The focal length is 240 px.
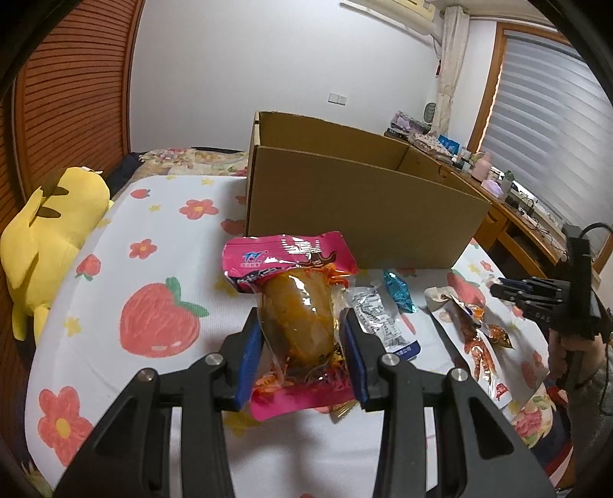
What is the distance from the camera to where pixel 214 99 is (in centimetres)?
157.0

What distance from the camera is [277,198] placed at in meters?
0.187

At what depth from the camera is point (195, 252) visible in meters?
0.234

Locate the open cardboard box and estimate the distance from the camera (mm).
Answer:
[360,207], 206 mm

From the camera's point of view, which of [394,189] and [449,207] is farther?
[449,207]

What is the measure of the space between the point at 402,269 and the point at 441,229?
74 mm

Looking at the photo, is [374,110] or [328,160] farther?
[374,110]

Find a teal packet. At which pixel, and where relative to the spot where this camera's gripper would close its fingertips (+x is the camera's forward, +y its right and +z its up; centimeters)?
(399,291), offset (8.0, 9.1, -0.1)

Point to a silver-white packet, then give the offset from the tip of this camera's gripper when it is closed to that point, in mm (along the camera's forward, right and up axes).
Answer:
(383,322), offset (61, 69, -25)

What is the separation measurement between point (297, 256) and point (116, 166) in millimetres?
1119

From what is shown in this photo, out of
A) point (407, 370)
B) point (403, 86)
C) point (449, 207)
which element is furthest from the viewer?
point (403, 86)

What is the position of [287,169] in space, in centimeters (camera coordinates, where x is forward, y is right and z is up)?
(17.0, -1.3, 6.4)

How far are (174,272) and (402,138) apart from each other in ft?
7.477

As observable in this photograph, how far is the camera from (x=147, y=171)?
81.7cm

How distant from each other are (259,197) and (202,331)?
4.65 inches

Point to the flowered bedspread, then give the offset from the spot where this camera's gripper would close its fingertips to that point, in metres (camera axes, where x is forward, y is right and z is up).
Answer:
(165, 238), offset (0.108, -0.161, 0.053)

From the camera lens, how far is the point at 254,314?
11.2 centimetres

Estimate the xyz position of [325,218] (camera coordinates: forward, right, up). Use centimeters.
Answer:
(21.0, 1.9, 3.2)

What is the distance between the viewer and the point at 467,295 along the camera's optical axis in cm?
27.6

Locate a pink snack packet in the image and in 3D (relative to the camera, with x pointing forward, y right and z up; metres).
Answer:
(295, 318), at (0.101, -0.004, -0.028)

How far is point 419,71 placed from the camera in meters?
1.645

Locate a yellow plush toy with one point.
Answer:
(46, 238)

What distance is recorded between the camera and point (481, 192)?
113.7cm
